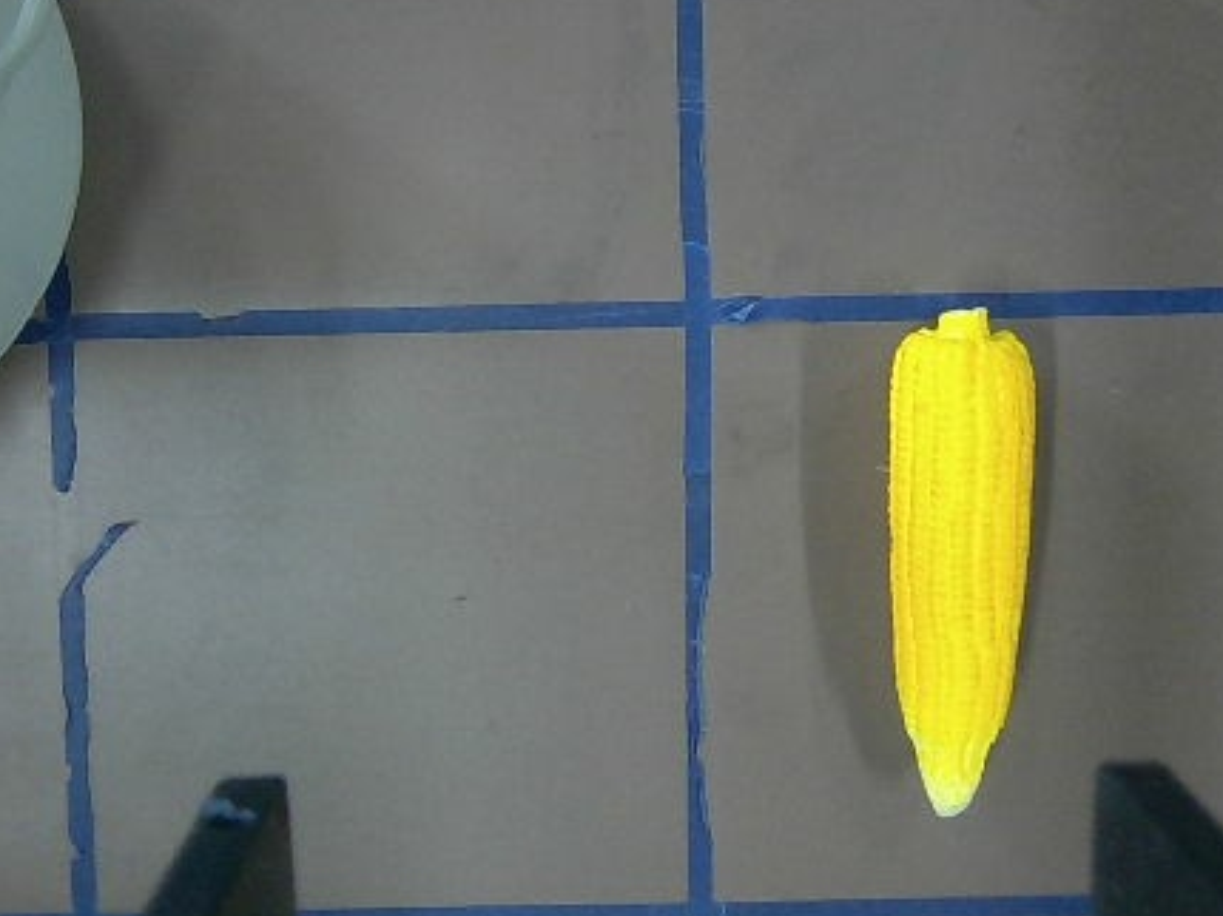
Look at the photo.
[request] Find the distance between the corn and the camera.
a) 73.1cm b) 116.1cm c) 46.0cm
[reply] c)
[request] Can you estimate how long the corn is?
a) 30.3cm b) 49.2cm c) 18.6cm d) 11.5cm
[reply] c)
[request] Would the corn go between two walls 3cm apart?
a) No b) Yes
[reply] a)
